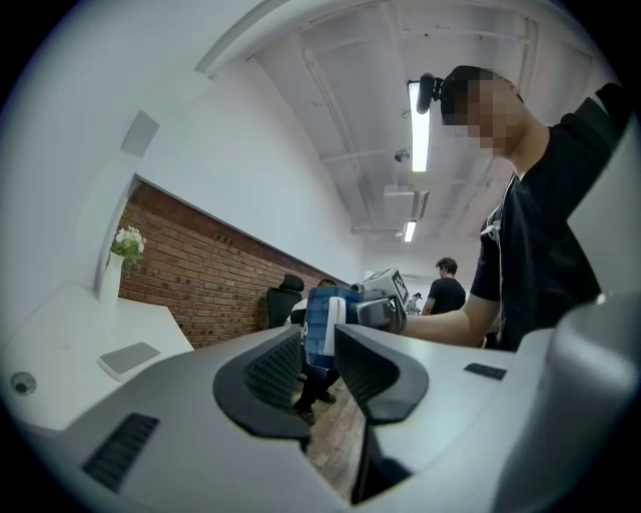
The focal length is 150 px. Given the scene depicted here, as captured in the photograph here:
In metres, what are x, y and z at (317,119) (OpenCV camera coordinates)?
(-0.031, -1.677, 1.477)

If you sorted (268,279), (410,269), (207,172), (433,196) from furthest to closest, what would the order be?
(410,269) → (433,196) → (268,279) → (207,172)

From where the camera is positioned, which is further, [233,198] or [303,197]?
[303,197]

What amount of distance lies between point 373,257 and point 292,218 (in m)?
3.73

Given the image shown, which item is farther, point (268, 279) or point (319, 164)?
point (319, 164)

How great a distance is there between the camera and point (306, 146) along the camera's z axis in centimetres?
172.2

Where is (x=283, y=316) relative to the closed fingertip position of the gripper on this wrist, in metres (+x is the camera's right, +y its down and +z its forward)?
(-0.367, 0.534, 1.291)

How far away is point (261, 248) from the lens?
1.47m

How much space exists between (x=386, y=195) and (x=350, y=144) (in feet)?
3.07

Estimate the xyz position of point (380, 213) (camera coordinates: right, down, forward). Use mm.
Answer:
(1433, -1023, 3424)

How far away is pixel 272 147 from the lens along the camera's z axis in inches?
49.11

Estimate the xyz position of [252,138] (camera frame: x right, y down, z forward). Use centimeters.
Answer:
(-57.8, -100.8, 103.6)

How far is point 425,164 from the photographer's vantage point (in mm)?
1478

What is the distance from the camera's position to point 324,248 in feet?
7.97

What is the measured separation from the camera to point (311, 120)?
150.1 cm

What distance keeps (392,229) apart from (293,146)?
112.42 inches

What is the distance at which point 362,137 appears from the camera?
5.725 ft

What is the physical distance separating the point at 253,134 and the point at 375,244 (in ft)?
14.84

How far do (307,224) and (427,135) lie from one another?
1.74m

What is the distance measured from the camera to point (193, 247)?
88.5 centimetres

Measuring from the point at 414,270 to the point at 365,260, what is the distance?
1.58m

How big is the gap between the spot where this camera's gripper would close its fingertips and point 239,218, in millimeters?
1214

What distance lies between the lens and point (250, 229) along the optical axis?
118.5cm

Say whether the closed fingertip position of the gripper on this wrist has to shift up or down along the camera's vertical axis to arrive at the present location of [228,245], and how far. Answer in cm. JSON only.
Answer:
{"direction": "up", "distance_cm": 13.9}

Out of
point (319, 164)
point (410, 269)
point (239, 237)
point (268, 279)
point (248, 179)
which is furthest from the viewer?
point (410, 269)

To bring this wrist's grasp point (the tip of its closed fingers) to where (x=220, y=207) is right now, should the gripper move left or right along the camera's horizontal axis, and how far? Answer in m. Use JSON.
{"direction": "left", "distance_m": 0.711}
